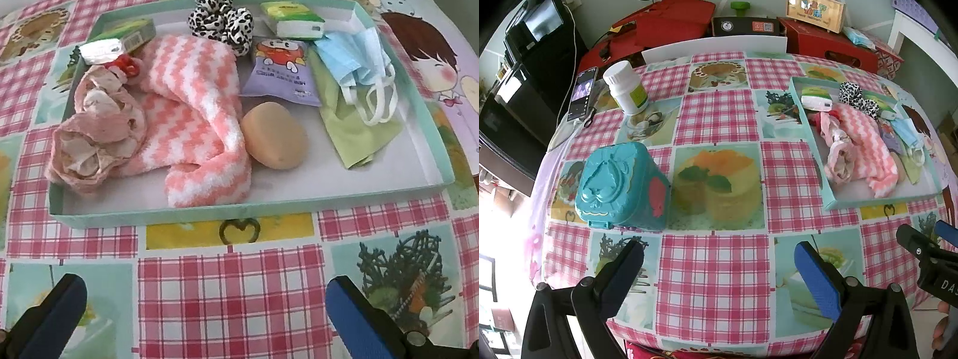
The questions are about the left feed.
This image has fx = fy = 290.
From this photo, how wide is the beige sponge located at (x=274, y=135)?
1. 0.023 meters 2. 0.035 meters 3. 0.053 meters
3. 0.053 meters
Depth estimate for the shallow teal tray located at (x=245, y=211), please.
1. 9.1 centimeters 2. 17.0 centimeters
2. 17.0 centimeters
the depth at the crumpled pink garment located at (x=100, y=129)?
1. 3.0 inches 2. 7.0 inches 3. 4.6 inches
2. 7.0 inches
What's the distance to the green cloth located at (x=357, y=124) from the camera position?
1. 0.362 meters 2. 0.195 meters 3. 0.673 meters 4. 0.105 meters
2. 0.195 meters
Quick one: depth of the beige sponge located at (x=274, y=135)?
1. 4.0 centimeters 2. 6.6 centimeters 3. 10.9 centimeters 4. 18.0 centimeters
4. 18.0 centimeters
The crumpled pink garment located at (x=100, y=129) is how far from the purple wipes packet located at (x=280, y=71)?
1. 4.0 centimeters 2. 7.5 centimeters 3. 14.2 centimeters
3. 14.2 centimeters
